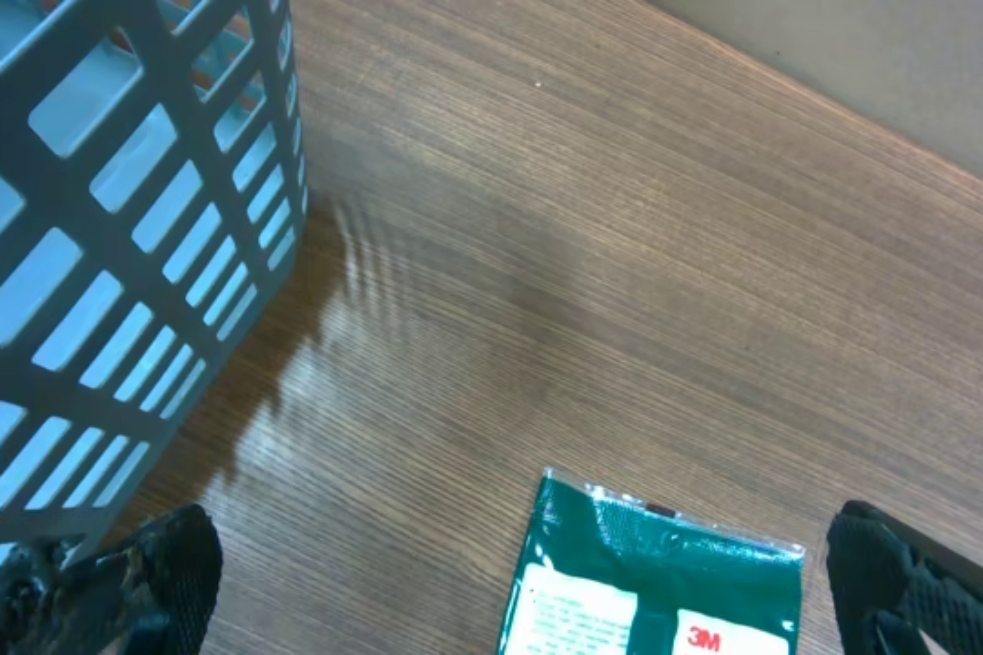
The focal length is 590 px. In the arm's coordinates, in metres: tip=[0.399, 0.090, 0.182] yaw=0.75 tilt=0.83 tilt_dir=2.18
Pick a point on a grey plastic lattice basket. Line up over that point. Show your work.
Grey plastic lattice basket: at (128, 191)
Going straight down, the gripper lands at: (462, 549)
Error right in the picture ≈ -0.094 m
Error up in the picture ≈ 0.079 m
Picture right, in the arm's axes = (cos(yaw), sin(yaw)) = (cos(0.75), sin(0.75)) = (0.732, 0.682)
Picture up, in the arm's axes = (-sin(yaw), cos(yaw)) = (-0.682, 0.732)
Move = error right × picture right + error up × picture up = -0.094 × (0.732, 0.682) + 0.079 × (-0.682, 0.732) = (-0.123, -0.006) m
New position = tip + move = (0.399, 0.090) + (-0.123, -0.006) = (0.276, 0.084) m
Length of the move = √((-0.123)² + (-0.006)²) = 0.123 m
Lined up already (within 0.02 m)? 0.123 ≥ 0.02, so no
